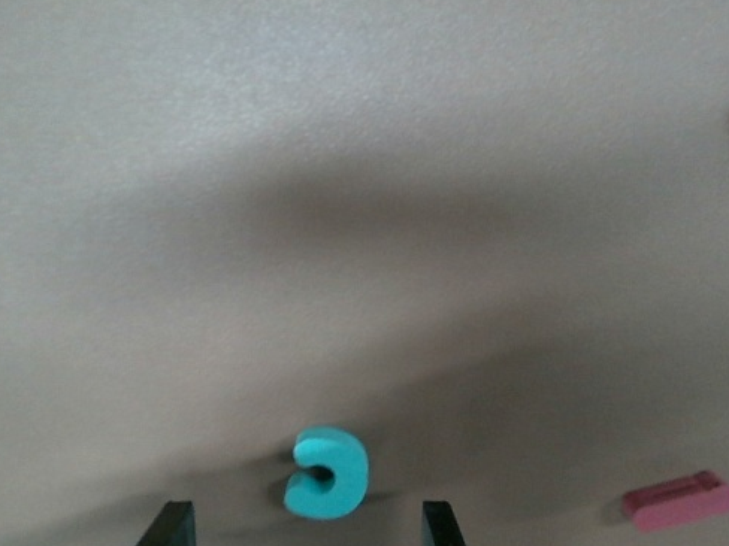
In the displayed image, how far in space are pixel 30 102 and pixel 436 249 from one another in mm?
105

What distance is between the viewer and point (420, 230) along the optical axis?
0.15 metres

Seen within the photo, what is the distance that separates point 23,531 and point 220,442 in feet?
0.22

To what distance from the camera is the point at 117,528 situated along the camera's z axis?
0.16 m

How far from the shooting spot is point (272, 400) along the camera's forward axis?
0.15 m

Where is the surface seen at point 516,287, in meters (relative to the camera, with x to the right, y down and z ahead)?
(0.039, 0.004, 0.150)

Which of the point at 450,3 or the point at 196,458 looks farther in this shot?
the point at 196,458

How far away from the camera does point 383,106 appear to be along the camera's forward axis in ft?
0.46

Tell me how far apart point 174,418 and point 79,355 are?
0.03 meters

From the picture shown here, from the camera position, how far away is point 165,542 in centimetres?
12.8

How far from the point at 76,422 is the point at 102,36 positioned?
0.10 metres

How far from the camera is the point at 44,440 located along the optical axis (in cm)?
15.5

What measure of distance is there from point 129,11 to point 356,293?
8.5 cm

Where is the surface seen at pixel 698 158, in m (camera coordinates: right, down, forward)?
(0.081, -0.028, 0.144)

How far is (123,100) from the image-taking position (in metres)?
0.14

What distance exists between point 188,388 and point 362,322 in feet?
0.17

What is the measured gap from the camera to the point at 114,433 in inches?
6.11

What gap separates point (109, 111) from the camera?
0.14 meters

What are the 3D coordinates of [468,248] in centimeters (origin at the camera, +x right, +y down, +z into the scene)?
(2.6, -0.6, 14.7)
